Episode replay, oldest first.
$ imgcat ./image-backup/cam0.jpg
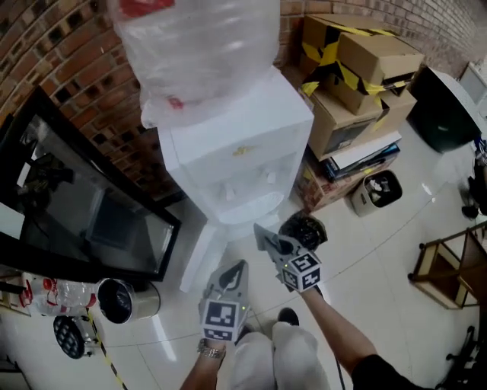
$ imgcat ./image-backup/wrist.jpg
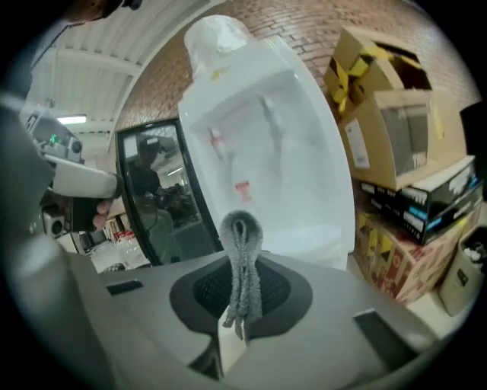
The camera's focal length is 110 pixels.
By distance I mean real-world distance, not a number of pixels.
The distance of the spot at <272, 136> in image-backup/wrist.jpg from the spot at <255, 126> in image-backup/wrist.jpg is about 1.6 inches.
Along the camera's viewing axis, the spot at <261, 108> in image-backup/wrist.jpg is 7.7 inches out.
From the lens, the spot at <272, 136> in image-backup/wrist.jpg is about 8.0 inches away.
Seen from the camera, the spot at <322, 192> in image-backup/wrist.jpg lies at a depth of 7.3 inches.
